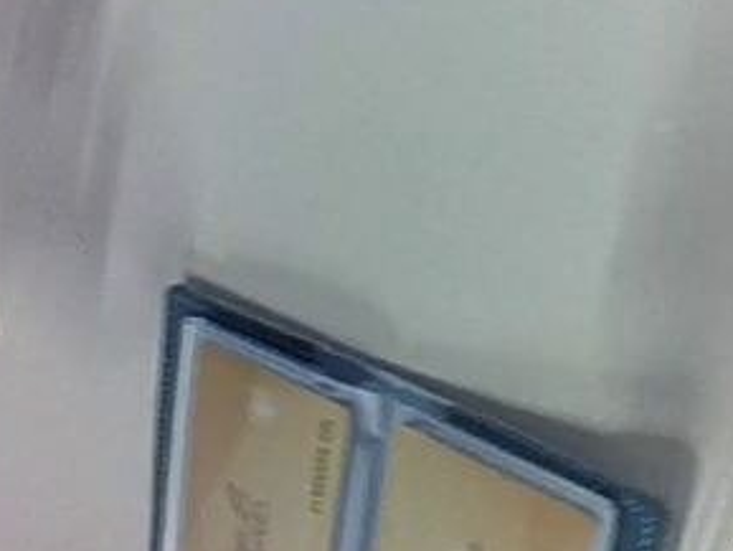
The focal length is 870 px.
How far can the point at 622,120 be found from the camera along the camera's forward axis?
0.533 feet

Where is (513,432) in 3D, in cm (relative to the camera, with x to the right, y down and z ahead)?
(3.1, 3.4, 18.2)

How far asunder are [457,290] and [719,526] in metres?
0.07

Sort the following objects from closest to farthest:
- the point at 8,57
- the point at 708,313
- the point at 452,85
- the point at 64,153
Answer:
the point at 708,313 < the point at 452,85 < the point at 64,153 < the point at 8,57

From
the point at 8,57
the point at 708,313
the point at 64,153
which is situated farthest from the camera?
the point at 8,57

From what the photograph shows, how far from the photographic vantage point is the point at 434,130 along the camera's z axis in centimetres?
19.1

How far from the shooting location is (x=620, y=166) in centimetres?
16.4

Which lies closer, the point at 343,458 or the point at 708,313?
the point at 708,313

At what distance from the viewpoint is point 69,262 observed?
0.29 m

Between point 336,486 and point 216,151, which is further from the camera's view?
point 216,151

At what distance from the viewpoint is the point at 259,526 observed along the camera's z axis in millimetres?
219

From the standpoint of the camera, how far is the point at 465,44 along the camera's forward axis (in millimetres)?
185

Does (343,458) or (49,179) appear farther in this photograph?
(49,179)

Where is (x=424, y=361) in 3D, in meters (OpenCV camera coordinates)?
(0.013, 0.019, 0.196)

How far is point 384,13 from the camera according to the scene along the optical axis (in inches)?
7.81

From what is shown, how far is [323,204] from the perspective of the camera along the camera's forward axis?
0.21m

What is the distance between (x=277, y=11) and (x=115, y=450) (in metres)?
0.15

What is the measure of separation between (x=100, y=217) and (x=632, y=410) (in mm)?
183

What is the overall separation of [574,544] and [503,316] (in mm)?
50

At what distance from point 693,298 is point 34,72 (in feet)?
0.82

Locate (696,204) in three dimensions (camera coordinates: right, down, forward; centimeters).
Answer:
(6.1, -1.3, 15.4)

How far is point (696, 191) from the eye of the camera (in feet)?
0.51

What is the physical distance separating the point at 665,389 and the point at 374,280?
0.07 metres
